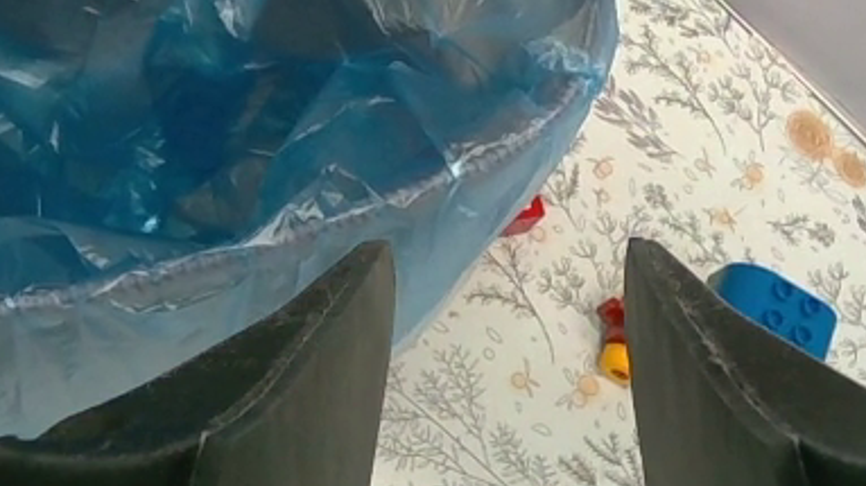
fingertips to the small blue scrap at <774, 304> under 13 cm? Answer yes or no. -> no
